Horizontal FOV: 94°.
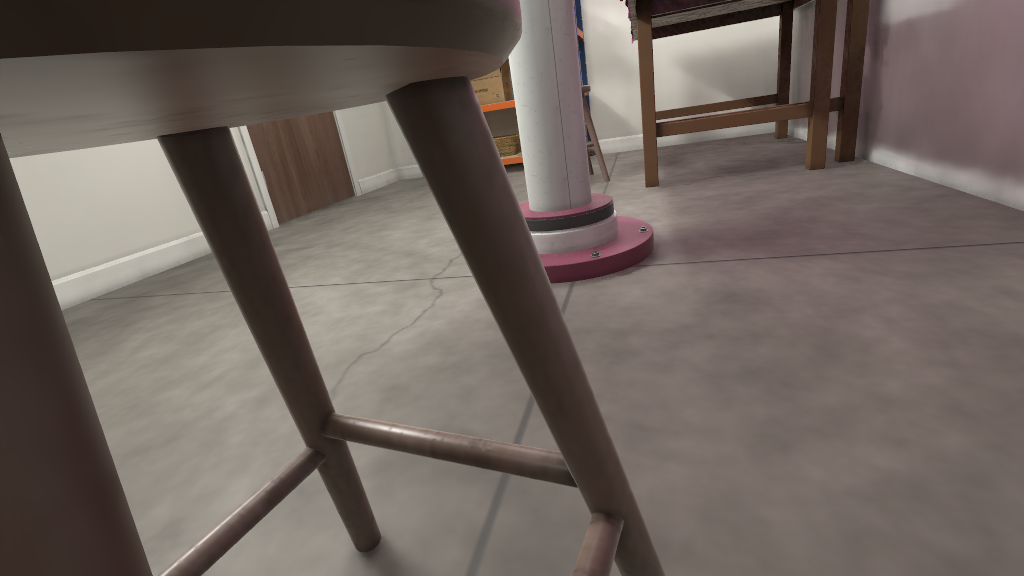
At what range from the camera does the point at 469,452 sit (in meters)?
0.329

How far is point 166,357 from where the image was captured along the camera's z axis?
1078mm

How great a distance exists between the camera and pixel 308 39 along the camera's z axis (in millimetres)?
80

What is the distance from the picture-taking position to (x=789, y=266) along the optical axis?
1022 mm

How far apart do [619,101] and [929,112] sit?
203.2 cm

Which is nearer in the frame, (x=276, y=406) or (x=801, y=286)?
(x=276, y=406)

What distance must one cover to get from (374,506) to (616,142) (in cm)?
321.6

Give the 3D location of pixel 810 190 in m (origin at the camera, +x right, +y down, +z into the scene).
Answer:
(0.993, -0.324, 1.589)

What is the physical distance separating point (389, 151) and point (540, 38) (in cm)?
291.4

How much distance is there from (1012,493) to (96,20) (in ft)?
2.247

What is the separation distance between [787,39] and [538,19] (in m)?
2.242

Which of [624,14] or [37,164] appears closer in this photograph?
[37,164]

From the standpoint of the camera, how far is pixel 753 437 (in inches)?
22.22

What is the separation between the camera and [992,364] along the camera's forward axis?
2.040 feet

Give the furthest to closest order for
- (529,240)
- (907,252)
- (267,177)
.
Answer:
1. (267,177)
2. (907,252)
3. (529,240)

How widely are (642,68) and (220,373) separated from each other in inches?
69.72

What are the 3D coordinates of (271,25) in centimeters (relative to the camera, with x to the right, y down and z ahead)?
(-3.7, -4.0, 7.3)

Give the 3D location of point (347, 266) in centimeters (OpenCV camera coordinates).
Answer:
(-54.5, -7.1, 158.2)

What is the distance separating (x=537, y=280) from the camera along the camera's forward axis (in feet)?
0.749

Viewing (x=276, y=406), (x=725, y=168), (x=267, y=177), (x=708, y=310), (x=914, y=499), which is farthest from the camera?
(x=267, y=177)

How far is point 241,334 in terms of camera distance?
114.2 cm

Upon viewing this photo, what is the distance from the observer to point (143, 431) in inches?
31.12

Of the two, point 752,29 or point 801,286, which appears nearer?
point 801,286
